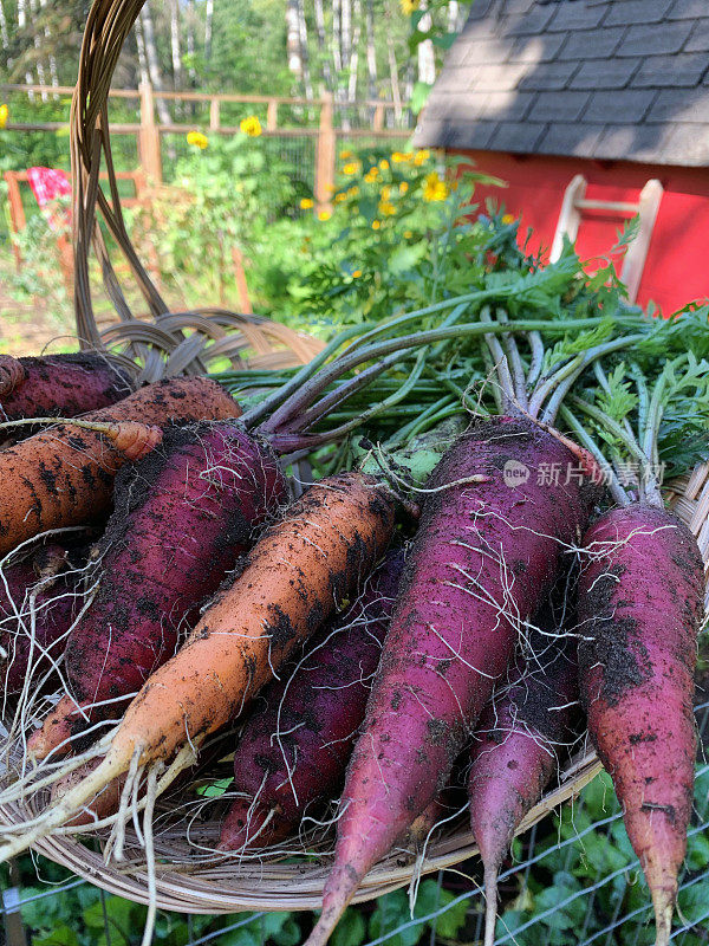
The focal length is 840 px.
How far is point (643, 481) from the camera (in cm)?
194.0
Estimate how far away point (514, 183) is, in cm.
404.7
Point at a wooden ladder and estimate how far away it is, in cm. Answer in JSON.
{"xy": [617, 208], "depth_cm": 362.8}
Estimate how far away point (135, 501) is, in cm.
187.2
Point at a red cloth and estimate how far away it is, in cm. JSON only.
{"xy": [50, 193], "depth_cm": 476.3}
